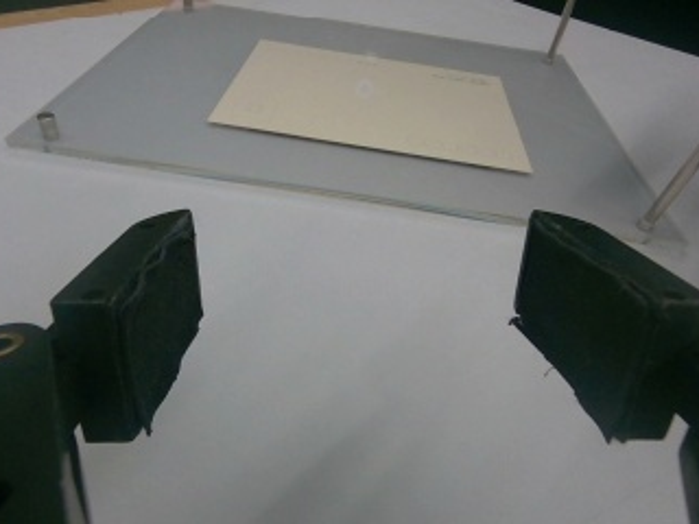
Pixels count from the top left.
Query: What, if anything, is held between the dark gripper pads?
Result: Nothing
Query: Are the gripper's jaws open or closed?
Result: The gripper is open, with a wide gap between its jaws.
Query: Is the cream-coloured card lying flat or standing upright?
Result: Lying flat
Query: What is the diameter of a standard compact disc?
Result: 12 centimetres
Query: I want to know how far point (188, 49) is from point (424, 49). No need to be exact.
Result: 8in
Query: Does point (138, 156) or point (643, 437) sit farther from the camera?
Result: point (138, 156)
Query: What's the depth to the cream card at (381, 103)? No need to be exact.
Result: 12in
